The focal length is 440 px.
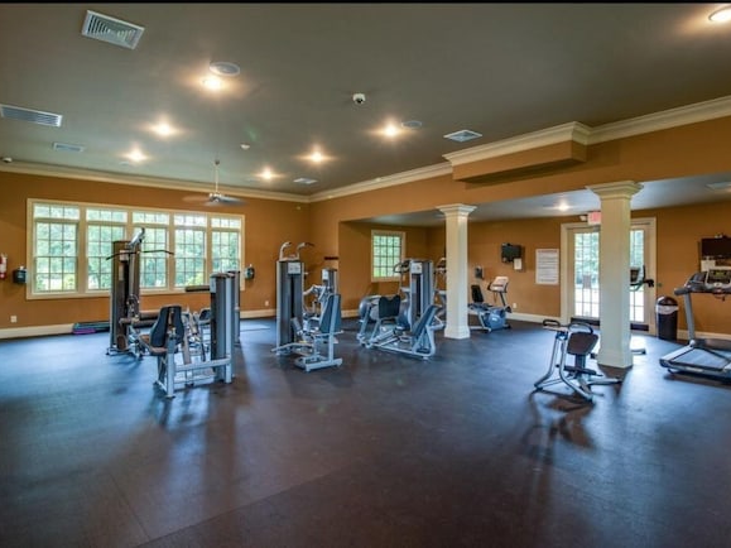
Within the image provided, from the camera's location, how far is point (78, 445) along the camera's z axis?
321 cm

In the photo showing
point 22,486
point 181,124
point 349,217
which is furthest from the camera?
point 349,217

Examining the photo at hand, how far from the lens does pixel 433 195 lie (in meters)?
8.03

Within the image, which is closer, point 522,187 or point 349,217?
point 522,187

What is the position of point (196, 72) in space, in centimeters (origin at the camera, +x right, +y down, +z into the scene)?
(-155, -184, 395)

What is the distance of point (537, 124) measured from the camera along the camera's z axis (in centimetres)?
549

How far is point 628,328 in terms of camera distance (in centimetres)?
569

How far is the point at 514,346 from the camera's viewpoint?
722 centimetres

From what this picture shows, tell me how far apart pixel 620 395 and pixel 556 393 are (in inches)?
24.4

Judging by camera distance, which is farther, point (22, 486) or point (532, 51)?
point (532, 51)

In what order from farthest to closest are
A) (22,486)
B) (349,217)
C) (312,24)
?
(349,217)
(312,24)
(22,486)

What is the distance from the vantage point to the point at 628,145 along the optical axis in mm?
5492

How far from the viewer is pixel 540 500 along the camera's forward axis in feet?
8.25

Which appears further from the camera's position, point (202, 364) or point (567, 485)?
point (202, 364)

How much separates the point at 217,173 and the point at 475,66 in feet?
19.4

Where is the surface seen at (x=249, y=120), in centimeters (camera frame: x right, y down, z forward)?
(-142, -187, 528)

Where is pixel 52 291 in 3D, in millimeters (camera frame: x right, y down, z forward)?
(-5836, 318, 7939)

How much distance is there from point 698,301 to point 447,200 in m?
4.81

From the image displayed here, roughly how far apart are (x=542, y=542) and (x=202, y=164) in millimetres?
7400

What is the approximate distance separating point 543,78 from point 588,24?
966 mm

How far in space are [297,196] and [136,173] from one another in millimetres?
3775

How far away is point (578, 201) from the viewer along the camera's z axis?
7.32 meters

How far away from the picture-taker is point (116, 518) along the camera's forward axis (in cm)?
228
